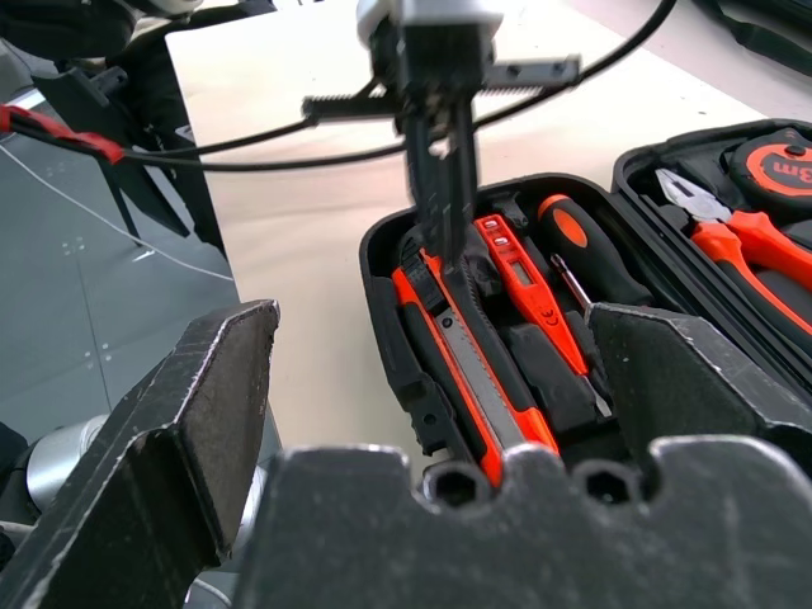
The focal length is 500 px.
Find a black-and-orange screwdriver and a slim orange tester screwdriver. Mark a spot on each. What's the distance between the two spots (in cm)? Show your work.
Black-and-orange screwdriver: at (572, 241), depth ≈ 25.6 cm
Slim orange tester screwdriver: at (510, 261), depth ≈ 25.5 cm
Difference across the image ≈ 3.4 cm
Depth difference = 25.6 - 25.5 = 0.1 cm
Distance = √(difference across the image² + depth difference²) = √(3.4² + 0.1²) = 3.4 cm
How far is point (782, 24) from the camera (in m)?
0.427
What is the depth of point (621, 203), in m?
0.269
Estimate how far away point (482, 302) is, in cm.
25.0
